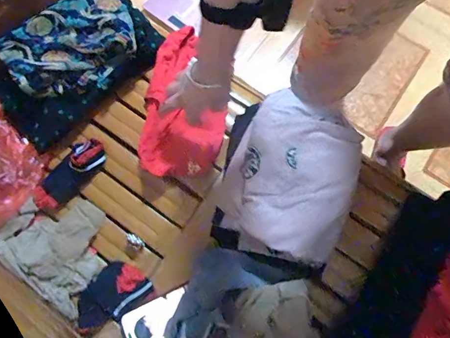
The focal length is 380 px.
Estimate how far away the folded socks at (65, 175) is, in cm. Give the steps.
Edges: (101, 142), (37, 208)
Physical size: about 16.6 cm
Size in pixels = sqrt((101 - 37)^2 + (208 - 142)^2) = 92 px
Depth = focal length * physical size / size in pixels = 380 * 16.6 / 92 = 68.6 cm
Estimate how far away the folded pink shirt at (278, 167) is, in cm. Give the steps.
Edges: (289, 88), (248, 251)
Physical size: about 27.1 cm
Size in pixels = sqrt((289 - 248)^2 + (251 - 88)^2) = 168 px
Depth = focal length * physical size / size in pixels = 380 * 27.1 / 168 = 61.3 cm
